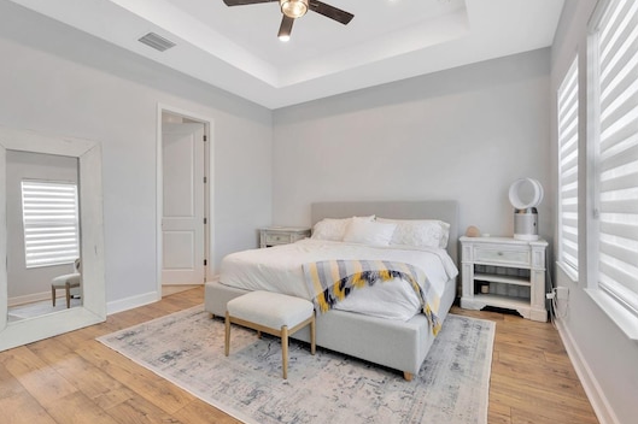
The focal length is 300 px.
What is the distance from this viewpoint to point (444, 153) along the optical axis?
3.94 m

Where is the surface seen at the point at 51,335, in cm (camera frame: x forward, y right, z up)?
(263, -241, -111)

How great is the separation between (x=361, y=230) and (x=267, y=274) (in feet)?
4.98

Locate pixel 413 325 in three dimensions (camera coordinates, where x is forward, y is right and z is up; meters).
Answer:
(2.05, 0.62, -0.75)

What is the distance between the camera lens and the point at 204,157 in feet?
14.2

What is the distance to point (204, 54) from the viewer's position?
3.38 m

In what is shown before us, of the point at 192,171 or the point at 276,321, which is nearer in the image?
the point at 276,321

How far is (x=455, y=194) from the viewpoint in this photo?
3.89 m

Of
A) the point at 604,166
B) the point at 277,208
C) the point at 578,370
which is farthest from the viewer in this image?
the point at 277,208

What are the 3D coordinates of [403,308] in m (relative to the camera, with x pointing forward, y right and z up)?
(2.16, 0.59, -0.68)

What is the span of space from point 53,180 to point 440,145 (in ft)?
14.0

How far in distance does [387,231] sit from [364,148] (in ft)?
4.68

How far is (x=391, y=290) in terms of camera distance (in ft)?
7.21

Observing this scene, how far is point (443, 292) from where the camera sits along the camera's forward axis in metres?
2.75

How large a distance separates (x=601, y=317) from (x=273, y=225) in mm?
4323

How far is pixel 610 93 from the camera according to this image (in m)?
1.70

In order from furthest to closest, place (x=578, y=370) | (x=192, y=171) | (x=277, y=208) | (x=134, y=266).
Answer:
(x=277, y=208), (x=192, y=171), (x=134, y=266), (x=578, y=370)

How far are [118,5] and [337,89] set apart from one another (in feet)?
9.18

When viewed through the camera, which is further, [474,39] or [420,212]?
[420,212]

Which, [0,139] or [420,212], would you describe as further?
[420,212]

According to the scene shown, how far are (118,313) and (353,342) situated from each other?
259cm

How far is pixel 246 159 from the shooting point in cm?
491

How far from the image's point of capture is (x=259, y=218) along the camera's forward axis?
204 inches
